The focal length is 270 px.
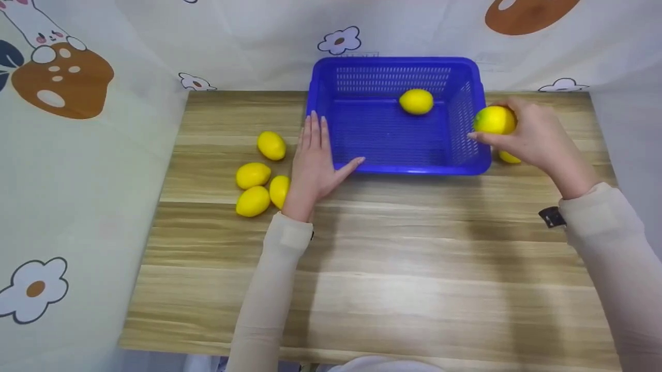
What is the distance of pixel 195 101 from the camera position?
27.76 inches

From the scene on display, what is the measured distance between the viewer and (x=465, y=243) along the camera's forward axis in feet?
1.787

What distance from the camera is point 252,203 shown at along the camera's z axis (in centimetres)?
55.5

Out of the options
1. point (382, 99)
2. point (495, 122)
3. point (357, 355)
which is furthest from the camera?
point (382, 99)

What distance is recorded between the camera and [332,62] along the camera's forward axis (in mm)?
595

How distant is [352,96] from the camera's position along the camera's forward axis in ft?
2.185

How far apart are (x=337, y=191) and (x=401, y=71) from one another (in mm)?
306

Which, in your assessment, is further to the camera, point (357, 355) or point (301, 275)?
point (301, 275)

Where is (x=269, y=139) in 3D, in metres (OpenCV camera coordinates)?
(-0.147, -0.101, 0.604)

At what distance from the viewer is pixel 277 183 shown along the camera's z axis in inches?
22.42

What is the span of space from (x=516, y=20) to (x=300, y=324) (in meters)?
0.669

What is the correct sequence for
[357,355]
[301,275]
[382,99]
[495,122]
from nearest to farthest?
1. [495,122]
2. [357,355]
3. [301,275]
4. [382,99]

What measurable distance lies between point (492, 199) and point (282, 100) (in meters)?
0.551

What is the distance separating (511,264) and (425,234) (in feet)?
0.563

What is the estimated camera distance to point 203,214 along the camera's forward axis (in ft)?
1.953

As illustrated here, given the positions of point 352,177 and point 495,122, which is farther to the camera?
point 352,177

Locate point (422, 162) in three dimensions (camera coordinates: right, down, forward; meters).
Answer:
(0.194, -0.047, 0.600)

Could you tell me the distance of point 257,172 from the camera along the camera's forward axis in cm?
58.1

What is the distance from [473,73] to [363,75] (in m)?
0.230

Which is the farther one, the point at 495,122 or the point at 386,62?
the point at 386,62

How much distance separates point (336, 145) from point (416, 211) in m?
0.234

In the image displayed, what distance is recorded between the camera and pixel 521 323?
491 mm

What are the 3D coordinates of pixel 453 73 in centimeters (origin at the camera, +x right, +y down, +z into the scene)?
(25.9, -24.1, 59.1)
